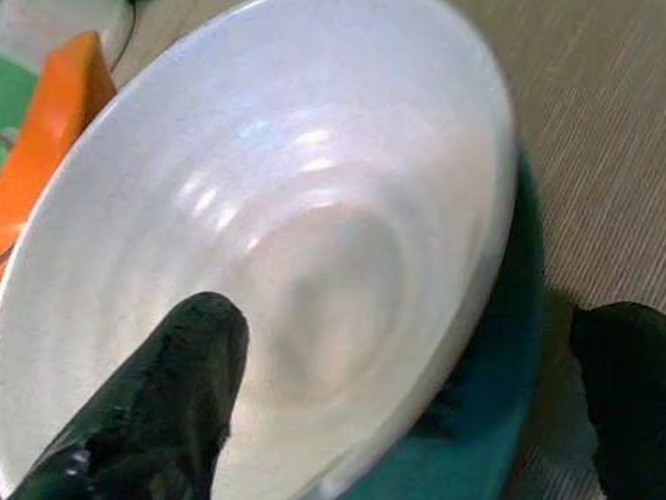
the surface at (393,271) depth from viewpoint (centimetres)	15
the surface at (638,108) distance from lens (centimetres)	14
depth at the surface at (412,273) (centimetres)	15
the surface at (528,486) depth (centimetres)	11
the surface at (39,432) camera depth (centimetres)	16
